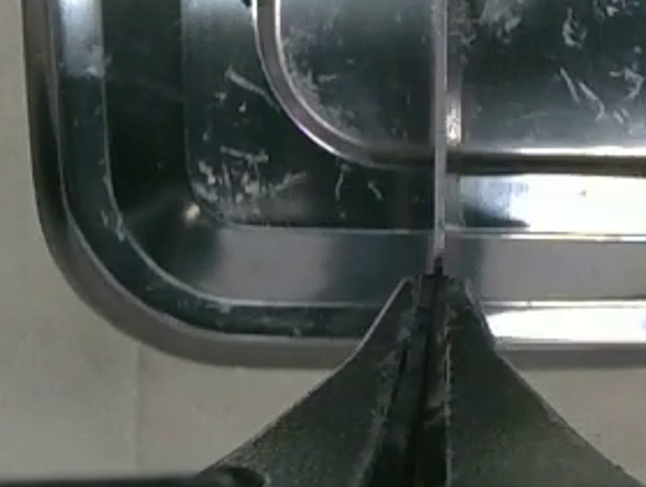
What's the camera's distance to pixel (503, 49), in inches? roughly 6.0 inches
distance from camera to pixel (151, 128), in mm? roughly 162 millimeters
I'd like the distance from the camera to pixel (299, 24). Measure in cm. roughly 15.5 centimeters
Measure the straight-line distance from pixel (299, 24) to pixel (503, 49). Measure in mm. roughly 35 millimeters
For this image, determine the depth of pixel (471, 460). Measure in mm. roughly 77 millimeters
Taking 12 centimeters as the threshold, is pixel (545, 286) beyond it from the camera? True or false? true
